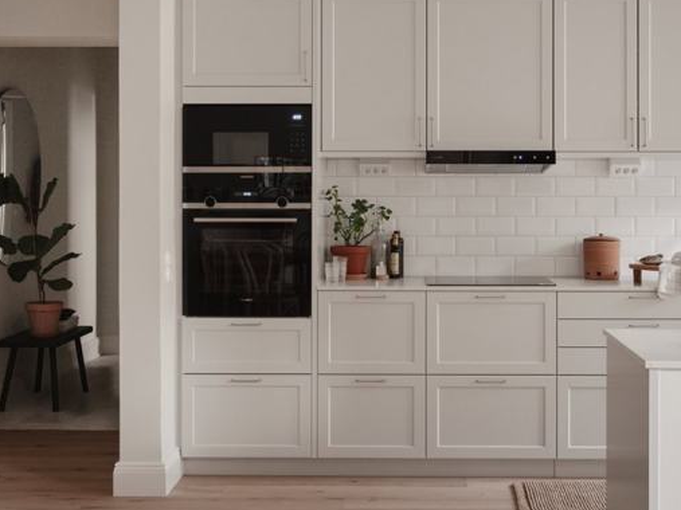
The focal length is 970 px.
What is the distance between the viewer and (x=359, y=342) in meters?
4.80

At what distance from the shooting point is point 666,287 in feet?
15.5

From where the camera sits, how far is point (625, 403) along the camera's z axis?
2838mm

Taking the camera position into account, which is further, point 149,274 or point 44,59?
point 44,59

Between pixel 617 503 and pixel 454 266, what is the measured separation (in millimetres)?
2464

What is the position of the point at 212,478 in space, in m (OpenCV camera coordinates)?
(-0.63, 1.10, 4.84)

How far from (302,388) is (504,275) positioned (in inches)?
52.1

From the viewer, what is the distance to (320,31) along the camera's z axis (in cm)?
480

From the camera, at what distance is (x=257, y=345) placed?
15.7ft

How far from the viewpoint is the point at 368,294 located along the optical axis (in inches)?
189

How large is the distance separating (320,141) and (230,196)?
1.73ft

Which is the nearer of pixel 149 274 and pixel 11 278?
pixel 149 274

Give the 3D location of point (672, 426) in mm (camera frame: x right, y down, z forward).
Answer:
(883, 455, 2580)

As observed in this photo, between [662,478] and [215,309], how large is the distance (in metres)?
2.66

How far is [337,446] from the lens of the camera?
4.84m

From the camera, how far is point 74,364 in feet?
23.5

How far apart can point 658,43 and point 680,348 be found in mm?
2524

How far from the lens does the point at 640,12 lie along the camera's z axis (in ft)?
15.8

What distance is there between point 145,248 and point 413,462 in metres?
1.69

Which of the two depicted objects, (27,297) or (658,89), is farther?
(27,297)

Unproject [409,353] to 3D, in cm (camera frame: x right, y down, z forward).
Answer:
(34, 49, 480)
